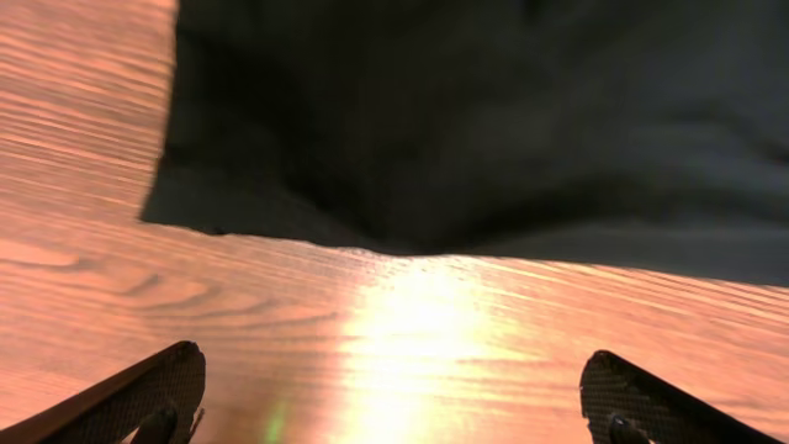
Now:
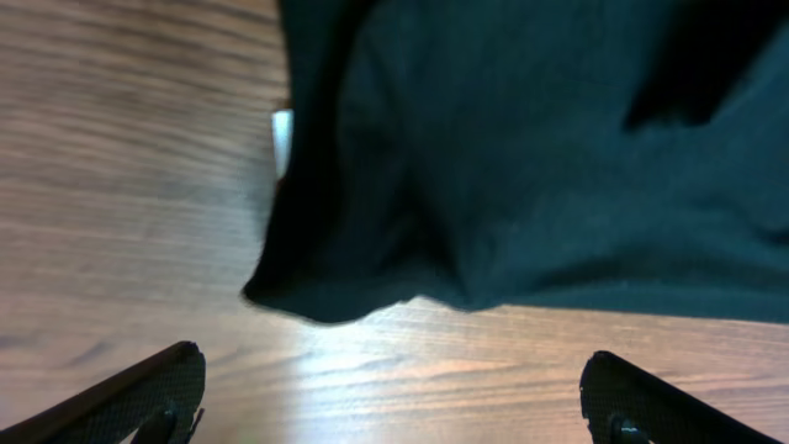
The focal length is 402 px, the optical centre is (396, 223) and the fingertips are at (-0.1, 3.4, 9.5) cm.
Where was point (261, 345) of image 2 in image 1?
[290, 298]
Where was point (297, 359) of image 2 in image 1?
[323, 318]
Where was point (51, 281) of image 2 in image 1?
[117, 210]
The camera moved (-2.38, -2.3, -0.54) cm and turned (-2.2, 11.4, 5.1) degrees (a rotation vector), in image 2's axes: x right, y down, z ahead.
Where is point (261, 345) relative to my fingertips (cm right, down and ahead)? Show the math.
Same point in image 1: (290, 298)
Lens distortion: small
Corrected for the turn = (290, 298) rotated by (2.2, -11.4, -5.1) degrees = (207, 301)
Disparity in x = 207 - 261 = -54 px
Pixels from centre = 207 - 396 = -189 px
Depth = (focal length * move right - pixels from centre * move ahead) / disparity = (402 * (-2.38) - (-189) * (-0.54)) / (-54) = (-956.76 - 102.06) / (-54) = -1058.82 / (-54) = 19.6 cm
Right of the camera = (x - centre x) * depth / focal length = (261 - 396) * 19.6 / 402 = -6.6 cm
Down from the camera = (y - centre y) * depth / focal length = (345 - 223) * 19.6 / 402 = 5.9 cm
From the fingertips = (right, down, depth) - fingertips = (-6.6, 5.9, 19.6) - (-0.1, 3.4, 9.5) = (-6.5, 2.5, 10.1) cm
Between the fingers? no
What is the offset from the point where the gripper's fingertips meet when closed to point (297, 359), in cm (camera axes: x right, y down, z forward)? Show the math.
Same point in image 1: (323, 318)
Lens distortion: small
Corrected for the turn = (323, 318) rotated by (2.2, -11.4, -5.1) degrees = (246, 317)
Disparity in x = 246 - 297 = -51 px
Pixels from centre = 246 - 396 = -150 px
Depth = (focal length * move right - pixels from centre * move ahead) / disparity = (402 * (-2.38) - (-150) * (-0.54)) / (-51) = (-956.76 - 81) / (-51) = -1037.76 / (-51) = 20.3 cm
Right of the camera = (x - centre x) * depth / focal length = (297 - 396) * 20.3 / 402 = -5.0 cm
Down from the camera = (y - centre y) * depth / focal length = (359 - 223) * 20.3 / 402 = 6.9 cm
From the fingertips = (right, down, depth) - fingertips = (-5.0, 6.9, 20.3) - (-0.1, 3.4, 9.5) = (-4.9, 3.5, 10.8) cm
Between the fingers? no
